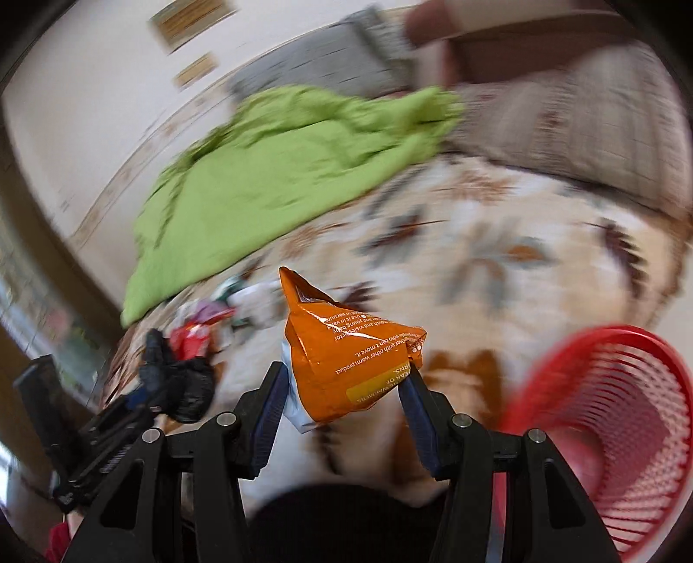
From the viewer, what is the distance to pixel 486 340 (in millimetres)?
215

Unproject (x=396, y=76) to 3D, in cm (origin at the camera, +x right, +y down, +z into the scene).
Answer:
(19.4, -79.6, 68.4)

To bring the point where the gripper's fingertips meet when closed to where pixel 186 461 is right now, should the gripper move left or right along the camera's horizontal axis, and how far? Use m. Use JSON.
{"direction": "left", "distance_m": 0.049}

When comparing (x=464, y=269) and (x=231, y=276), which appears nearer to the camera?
(x=464, y=269)

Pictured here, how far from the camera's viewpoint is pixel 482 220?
327 mm

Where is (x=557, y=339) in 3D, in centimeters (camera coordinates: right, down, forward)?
(19.3, 3.6, 17.9)

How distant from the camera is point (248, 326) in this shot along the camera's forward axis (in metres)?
0.419

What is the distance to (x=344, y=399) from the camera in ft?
0.319

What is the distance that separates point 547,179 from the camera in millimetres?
316

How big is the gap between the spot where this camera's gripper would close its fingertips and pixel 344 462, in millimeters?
132

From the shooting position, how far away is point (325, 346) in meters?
0.101

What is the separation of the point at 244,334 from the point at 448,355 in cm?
31.5

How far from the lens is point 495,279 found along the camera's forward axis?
25.0 centimetres

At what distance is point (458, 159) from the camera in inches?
19.63

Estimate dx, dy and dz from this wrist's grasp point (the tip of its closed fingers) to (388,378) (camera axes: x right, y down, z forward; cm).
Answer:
(1.7, -0.6, -3.0)

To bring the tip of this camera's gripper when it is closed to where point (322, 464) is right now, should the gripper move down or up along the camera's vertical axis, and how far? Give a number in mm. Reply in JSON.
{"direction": "down", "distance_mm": 115}

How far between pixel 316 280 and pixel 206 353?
21.9 centimetres

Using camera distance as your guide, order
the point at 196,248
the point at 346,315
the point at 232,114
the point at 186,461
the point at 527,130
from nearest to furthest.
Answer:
the point at 186,461, the point at 346,315, the point at 527,130, the point at 196,248, the point at 232,114

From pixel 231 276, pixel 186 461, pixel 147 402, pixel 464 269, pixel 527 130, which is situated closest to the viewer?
pixel 186 461

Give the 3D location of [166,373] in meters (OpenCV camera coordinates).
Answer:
(-0.152, 0.064, 0.188)

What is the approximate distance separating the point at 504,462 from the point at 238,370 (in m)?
0.349

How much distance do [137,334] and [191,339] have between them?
0.520 m

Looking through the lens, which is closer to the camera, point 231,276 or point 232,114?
point 231,276

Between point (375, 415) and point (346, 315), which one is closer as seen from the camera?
point (346, 315)

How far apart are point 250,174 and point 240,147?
0.627 feet

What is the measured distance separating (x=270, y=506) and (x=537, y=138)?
0.656 m

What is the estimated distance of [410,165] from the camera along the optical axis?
598 millimetres
